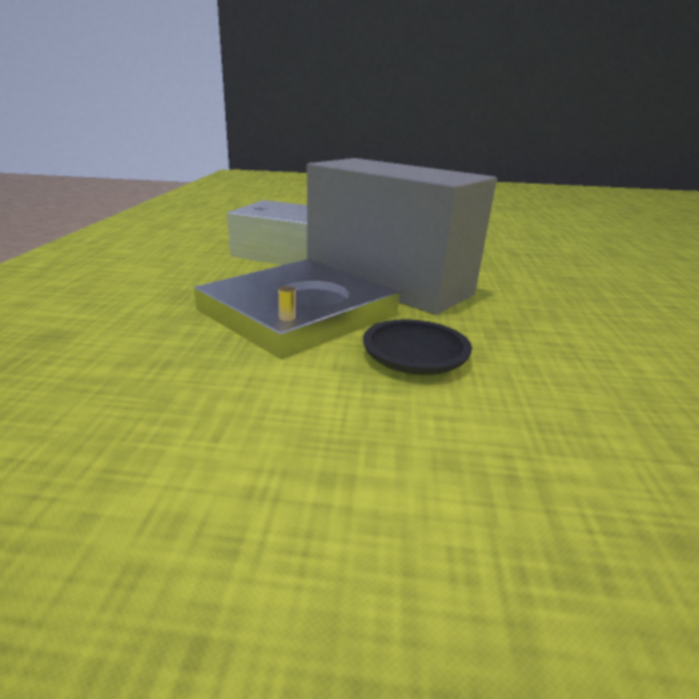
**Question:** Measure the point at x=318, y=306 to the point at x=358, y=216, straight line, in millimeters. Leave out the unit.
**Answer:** 78

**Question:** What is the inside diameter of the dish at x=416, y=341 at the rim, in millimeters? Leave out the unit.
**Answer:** 45

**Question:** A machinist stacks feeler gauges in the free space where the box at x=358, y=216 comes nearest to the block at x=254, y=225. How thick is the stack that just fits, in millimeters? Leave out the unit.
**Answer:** 5

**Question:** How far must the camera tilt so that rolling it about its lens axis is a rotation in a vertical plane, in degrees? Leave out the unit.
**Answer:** 27

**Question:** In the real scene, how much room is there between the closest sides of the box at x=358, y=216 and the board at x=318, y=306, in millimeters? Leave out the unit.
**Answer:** 8

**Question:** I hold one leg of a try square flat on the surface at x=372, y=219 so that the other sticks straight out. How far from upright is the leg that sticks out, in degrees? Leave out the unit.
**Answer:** 90

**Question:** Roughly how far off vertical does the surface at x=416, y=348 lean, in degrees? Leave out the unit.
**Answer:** 90

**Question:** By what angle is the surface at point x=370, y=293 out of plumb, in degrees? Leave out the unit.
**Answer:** 89

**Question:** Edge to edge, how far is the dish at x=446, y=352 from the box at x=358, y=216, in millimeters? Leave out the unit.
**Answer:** 30

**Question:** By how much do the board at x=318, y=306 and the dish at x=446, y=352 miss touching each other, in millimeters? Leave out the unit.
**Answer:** 14

